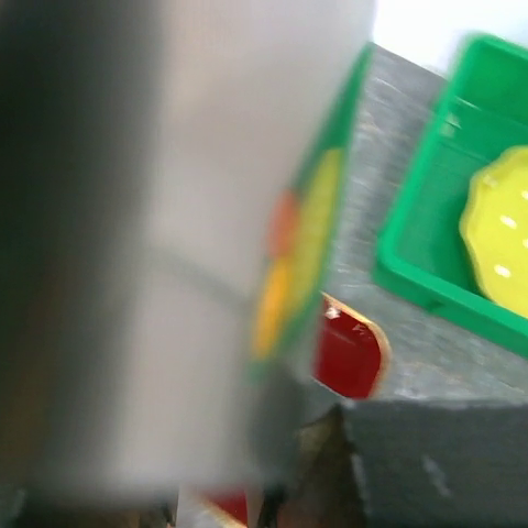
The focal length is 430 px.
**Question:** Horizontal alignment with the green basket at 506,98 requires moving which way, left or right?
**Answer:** My answer: right.

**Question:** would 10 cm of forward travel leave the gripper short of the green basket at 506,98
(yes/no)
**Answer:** Yes

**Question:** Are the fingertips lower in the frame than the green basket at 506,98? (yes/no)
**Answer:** Yes.

